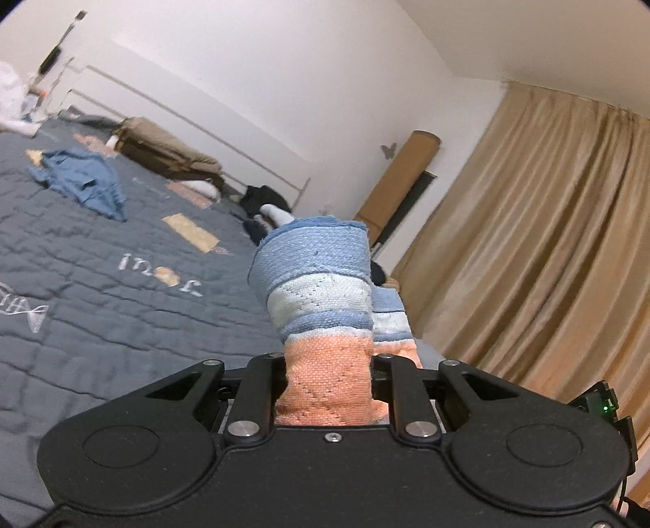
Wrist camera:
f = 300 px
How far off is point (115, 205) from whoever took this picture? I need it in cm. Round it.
The camera is 62 cm from point (115, 205).
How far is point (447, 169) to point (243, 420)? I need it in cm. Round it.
Best guess: 214 cm.
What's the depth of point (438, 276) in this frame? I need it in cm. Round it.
164 cm.
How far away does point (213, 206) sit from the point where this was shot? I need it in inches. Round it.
That's 54 in.
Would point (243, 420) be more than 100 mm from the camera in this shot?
No
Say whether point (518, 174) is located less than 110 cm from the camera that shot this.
No
